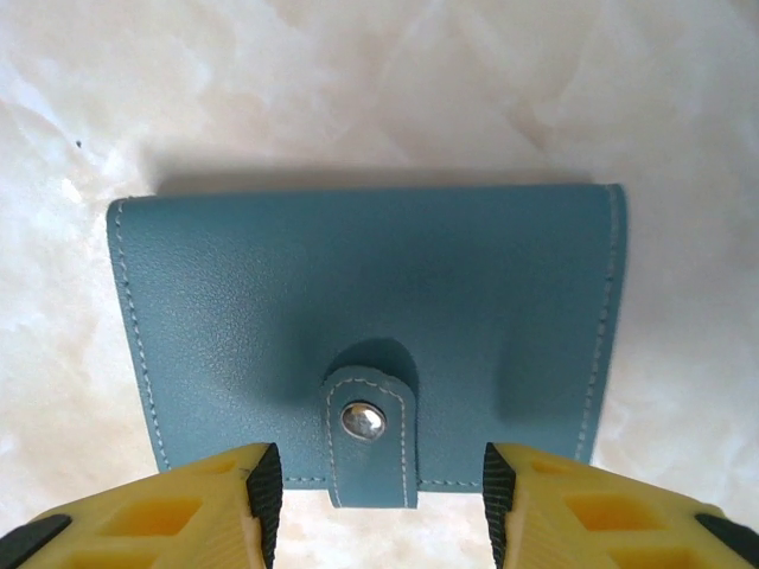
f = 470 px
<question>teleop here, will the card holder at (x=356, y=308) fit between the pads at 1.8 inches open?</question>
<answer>No</answer>
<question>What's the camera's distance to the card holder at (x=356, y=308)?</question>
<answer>3.8 inches</answer>
